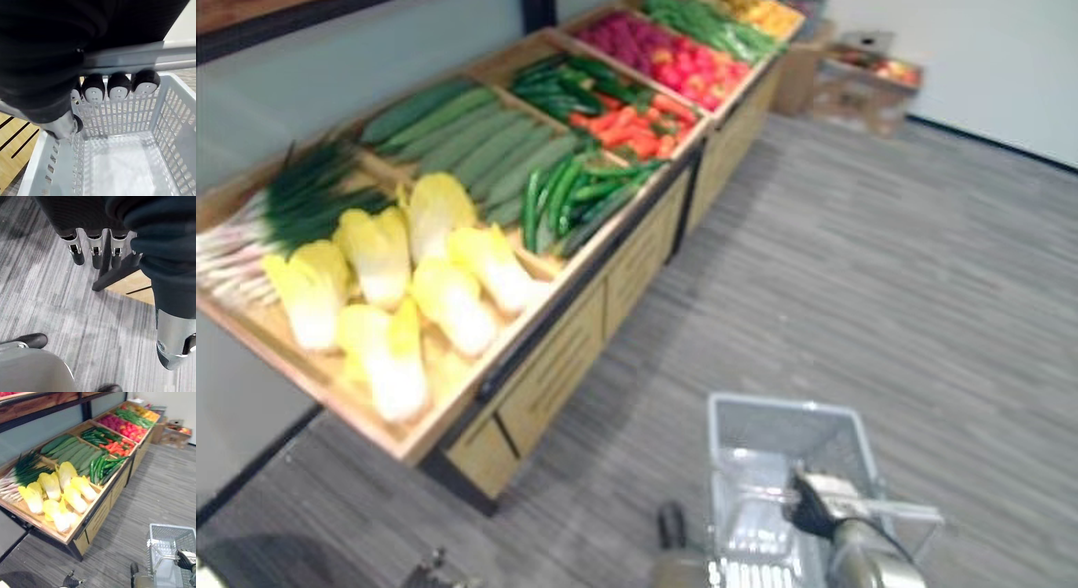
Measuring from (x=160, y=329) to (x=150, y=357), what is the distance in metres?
0.739

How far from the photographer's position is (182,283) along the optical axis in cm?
6.4

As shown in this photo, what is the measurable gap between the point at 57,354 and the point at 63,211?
1.937 ft

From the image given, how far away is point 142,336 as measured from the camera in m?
0.708

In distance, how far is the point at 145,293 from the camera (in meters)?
0.525

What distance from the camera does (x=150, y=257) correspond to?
0.070 metres

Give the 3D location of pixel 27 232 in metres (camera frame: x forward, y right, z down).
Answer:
(0.621, -0.325, -0.287)

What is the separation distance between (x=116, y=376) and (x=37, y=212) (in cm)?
91.6

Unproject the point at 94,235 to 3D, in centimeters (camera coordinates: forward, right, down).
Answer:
(11.7, -0.3, -5.4)

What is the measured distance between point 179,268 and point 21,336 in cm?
59.7

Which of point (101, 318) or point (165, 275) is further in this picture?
point (101, 318)

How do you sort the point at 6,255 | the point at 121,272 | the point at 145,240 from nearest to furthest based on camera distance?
the point at 145,240
the point at 121,272
the point at 6,255

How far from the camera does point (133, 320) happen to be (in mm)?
709

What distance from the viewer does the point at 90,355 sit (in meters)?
0.594

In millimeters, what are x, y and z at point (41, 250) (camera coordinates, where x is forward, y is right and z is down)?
(623, -263, -207)

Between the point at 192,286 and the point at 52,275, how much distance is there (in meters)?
0.615

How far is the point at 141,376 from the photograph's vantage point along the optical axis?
0.659 meters

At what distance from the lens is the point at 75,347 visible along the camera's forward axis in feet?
1.904

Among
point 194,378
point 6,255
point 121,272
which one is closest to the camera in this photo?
point 121,272

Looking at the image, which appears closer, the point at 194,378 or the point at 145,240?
the point at 145,240

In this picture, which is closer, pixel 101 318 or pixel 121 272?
pixel 121 272

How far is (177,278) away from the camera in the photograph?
0.064 m

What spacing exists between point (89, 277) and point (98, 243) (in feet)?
1.751
